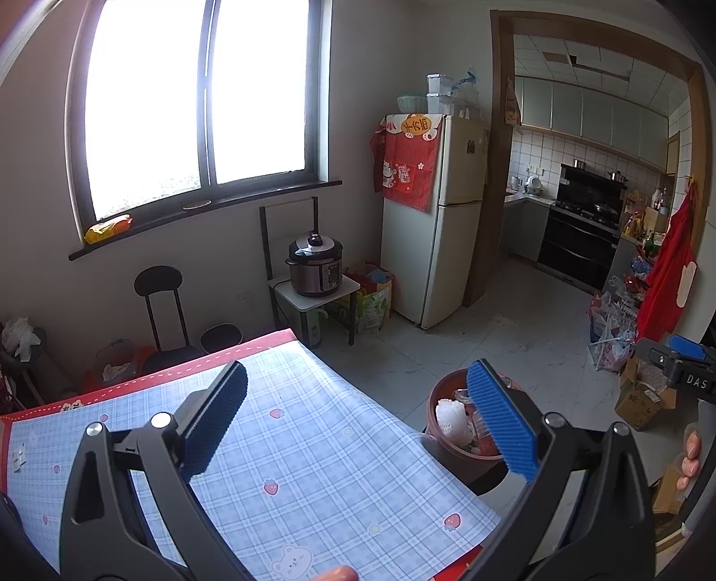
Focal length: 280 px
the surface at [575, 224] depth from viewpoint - 2.3 m
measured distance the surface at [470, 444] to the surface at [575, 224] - 2.9 m
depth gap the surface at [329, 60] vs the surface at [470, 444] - 0.7 m
